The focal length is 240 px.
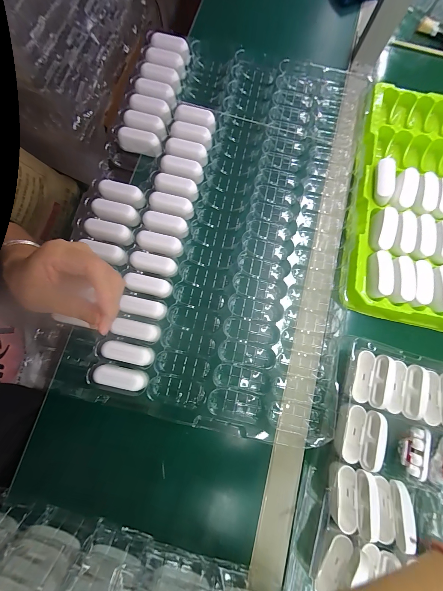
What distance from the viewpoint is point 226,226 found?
0.353 meters

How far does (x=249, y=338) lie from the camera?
1.075 feet

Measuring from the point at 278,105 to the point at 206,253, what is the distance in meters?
0.286

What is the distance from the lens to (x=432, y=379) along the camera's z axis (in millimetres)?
314

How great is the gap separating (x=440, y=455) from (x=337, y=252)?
0.300 meters

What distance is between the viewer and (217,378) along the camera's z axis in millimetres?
316

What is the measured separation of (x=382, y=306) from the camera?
32.3 centimetres

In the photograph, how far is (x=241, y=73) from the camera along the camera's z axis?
0.395m

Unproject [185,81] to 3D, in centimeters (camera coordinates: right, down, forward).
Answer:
(-5.9, -35.2, 38.7)

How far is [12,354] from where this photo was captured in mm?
280

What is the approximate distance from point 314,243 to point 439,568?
0.336m

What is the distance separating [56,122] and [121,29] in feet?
1.217

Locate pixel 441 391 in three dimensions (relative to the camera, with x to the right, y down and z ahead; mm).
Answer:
(286, 124, 305)

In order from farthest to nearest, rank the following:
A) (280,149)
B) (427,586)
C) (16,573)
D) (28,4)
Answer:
(28,4) → (280,149) → (16,573) → (427,586)

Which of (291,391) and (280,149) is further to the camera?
(280,149)

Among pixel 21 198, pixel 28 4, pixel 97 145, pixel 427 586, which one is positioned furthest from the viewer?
pixel 97 145

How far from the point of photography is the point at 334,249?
13.79 inches

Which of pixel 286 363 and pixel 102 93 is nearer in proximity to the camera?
pixel 286 363

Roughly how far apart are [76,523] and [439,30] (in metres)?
0.963

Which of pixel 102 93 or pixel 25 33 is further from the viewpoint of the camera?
pixel 102 93

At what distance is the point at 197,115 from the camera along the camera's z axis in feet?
1.193

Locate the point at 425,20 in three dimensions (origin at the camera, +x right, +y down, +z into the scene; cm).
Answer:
(37.9, -51.1, 43.8)

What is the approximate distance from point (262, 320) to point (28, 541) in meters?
0.356
